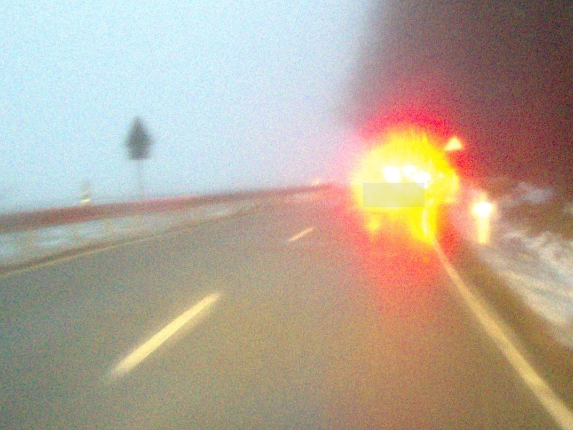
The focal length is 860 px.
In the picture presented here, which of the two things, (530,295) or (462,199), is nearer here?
(530,295)

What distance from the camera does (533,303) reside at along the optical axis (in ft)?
30.4

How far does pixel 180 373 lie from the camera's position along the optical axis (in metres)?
6.53

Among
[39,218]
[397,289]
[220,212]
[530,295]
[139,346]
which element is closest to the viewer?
[139,346]

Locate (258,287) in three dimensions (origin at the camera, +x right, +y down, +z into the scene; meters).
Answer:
(-0.36, 0.88, 11.04)

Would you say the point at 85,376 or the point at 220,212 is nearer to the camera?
the point at 85,376

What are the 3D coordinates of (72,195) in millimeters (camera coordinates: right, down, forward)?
(-4375, -380, 17959)

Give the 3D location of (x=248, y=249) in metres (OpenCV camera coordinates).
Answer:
(-0.71, 0.61, 16.10)

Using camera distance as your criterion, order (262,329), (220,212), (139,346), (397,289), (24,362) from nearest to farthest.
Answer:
(24,362), (139,346), (262,329), (397,289), (220,212)

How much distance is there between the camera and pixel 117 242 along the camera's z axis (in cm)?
1733

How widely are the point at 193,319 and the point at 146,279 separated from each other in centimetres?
335

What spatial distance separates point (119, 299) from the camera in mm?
10160

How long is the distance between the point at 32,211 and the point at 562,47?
12.3 m

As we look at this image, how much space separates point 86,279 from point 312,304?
3638 millimetres

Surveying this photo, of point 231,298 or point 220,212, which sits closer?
point 231,298

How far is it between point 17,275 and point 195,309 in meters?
4.38

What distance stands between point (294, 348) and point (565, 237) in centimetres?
1163

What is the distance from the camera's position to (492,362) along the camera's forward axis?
6893 mm

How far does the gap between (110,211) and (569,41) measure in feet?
37.0

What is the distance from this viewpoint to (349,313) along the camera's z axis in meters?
9.06

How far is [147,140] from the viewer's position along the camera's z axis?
22325 millimetres

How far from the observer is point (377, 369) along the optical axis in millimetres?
6662

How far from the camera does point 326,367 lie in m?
6.77
